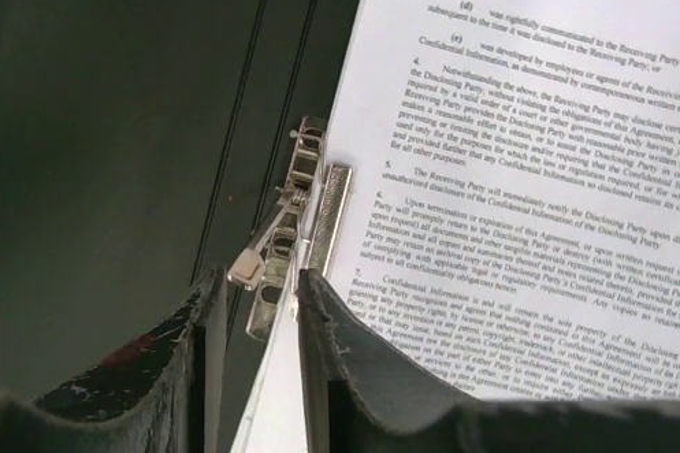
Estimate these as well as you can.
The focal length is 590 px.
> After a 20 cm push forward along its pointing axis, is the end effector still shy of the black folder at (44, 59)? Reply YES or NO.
NO
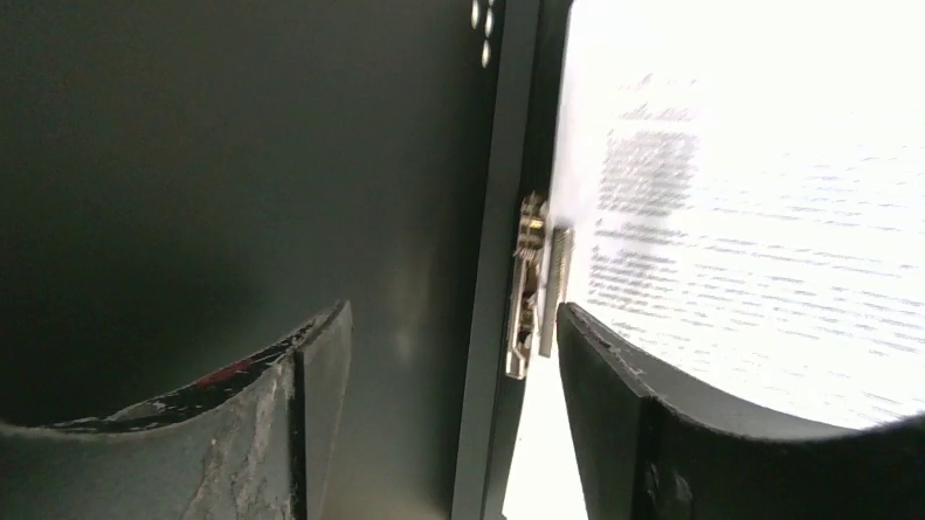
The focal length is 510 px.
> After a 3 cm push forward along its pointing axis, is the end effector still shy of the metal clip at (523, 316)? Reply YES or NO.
YES
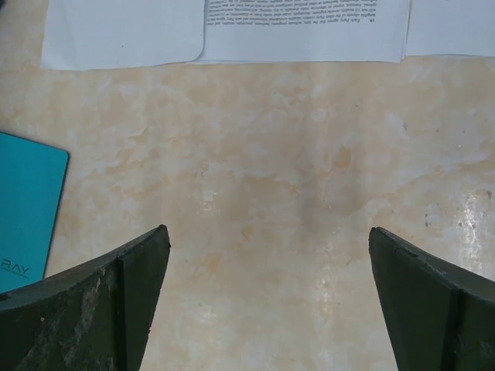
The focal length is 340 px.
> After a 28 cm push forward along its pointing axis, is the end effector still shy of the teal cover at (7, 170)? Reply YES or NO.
NO
